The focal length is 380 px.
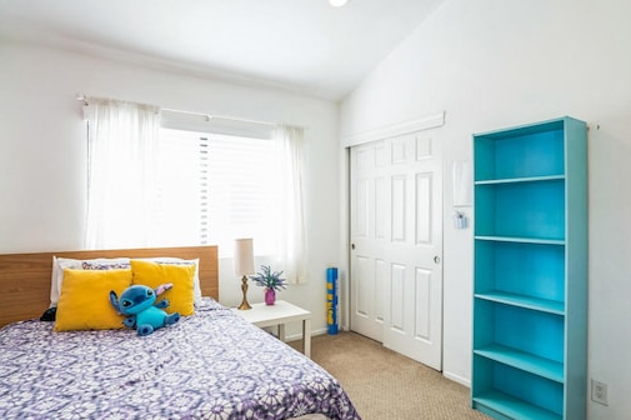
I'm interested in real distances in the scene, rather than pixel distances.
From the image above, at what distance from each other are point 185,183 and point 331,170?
1474 millimetres

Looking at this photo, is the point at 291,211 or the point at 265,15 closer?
the point at 265,15

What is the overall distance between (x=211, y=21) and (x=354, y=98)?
1.60 metres

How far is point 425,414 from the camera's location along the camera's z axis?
2.35m

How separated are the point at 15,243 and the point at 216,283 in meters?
1.38

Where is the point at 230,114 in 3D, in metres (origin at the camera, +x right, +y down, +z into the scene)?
(-0.76, -0.87, 3.54)

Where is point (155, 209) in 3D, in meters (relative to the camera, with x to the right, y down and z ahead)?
(-1.28, 0.00, 3.16)

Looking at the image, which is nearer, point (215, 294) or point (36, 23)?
point (36, 23)

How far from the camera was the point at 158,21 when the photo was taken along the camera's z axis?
2754 millimetres

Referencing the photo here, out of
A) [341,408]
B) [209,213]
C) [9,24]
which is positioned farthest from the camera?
[209,213]

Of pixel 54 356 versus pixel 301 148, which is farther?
pixel 301 148

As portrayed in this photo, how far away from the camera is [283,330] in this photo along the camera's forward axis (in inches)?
125

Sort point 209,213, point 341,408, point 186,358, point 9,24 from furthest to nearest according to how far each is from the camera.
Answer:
point 209,213, point 9,24, point 186,358, point 341,408

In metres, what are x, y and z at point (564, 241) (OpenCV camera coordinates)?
(1.37, 0.18, 1.99)

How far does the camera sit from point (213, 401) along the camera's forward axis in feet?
4.61

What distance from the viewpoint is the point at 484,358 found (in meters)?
2.50

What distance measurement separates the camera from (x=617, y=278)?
6.43ft

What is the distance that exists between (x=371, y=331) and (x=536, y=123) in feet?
8.19

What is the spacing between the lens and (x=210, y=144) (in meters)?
3.47

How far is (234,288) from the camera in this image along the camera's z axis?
3.49 meters

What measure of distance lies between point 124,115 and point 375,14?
6.81 feet

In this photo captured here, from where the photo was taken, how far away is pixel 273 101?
3.76 m

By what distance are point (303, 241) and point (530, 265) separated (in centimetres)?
206
